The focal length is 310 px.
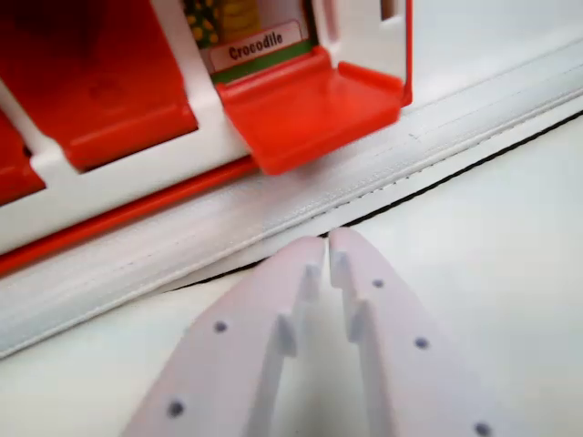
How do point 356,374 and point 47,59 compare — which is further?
point 356,374

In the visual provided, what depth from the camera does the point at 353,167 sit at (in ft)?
0.29

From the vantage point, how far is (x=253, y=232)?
0.09 m

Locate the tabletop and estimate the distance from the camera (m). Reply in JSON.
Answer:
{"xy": [492, 255], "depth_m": 0.101}

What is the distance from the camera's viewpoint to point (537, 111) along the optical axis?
9.8cm

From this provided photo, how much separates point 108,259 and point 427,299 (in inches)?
3.54

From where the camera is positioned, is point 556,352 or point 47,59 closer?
point 47,59

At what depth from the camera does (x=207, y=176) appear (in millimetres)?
76

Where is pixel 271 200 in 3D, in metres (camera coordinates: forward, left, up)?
(0.084, 0.006, 0.002)

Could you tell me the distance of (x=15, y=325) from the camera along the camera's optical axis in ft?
0.25

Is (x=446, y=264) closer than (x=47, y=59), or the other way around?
(x=47, y=59)

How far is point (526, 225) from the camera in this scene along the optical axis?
0.10 meters

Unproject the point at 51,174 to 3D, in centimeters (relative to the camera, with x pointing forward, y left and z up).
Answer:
(6.3, 4.8, 0.6)

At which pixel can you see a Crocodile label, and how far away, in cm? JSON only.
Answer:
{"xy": [255, 45], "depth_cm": 7.0}

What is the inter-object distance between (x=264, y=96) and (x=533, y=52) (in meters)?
0.09

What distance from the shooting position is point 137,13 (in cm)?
5.5

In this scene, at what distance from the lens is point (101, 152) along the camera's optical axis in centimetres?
6.4

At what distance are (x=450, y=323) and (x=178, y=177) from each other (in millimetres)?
89

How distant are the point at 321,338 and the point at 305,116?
0.07 metres
